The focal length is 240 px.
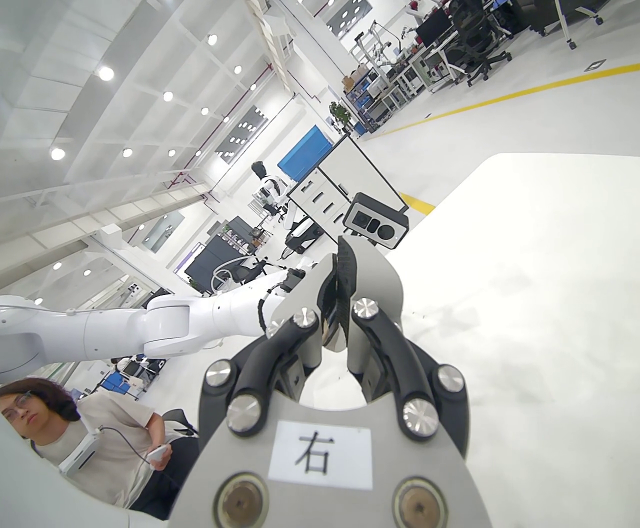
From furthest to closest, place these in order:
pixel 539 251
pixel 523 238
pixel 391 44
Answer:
pixel 391 44 > pixel 523 238 > pixel 539 251

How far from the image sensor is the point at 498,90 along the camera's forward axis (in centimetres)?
246.7

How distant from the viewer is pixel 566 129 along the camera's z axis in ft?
4.37

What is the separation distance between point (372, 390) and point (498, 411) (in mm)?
225

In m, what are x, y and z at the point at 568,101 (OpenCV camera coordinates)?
(1.654, -0.994, 1.473)

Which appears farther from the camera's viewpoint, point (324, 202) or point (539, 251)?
point (324, 202)

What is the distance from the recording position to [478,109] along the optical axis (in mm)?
2514

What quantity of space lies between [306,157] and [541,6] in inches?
116.70

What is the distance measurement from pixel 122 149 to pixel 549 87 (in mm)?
5716

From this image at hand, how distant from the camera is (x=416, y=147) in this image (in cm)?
319.8

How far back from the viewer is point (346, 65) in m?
4.59

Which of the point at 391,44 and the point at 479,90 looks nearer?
the point at 479,90

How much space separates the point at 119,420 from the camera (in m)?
0.99

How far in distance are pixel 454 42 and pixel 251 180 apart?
14.709ft

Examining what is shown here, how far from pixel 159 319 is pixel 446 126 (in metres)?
3.50

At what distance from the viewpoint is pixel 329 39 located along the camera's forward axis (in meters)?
4.41

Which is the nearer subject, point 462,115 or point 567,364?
point 567,364

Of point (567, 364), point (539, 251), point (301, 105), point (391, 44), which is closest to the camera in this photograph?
point (567, 364)

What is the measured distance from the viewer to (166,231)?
5415mm

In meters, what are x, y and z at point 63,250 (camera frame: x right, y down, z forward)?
(-4.200, 0.027, 3.559)

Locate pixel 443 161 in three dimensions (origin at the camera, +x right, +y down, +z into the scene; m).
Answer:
(1.191, -0.865, 2.343)

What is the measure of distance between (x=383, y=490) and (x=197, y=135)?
681.4cm

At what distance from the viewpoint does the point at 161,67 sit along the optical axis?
131.32 inches
